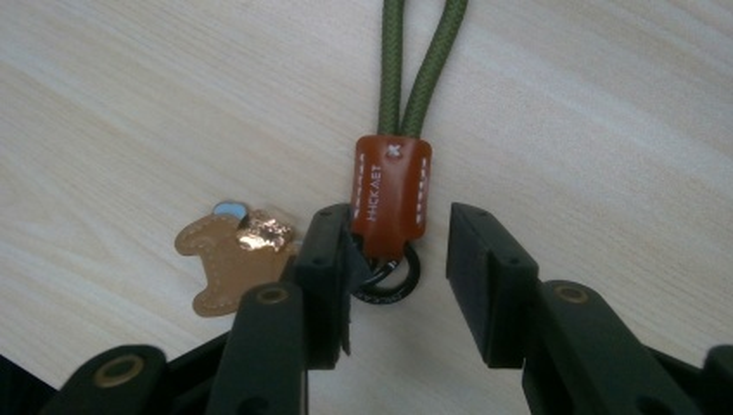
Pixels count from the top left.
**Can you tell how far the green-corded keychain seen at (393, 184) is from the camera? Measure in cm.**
~12.3 centimeters

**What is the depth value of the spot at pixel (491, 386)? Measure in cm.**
~13.9 centimeters

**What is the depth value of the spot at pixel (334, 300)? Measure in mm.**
~73 millimeters

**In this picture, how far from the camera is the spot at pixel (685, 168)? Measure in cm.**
~12.6 centimeters

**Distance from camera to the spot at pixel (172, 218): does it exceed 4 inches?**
yes

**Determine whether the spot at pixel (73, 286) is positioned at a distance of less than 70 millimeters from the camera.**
no

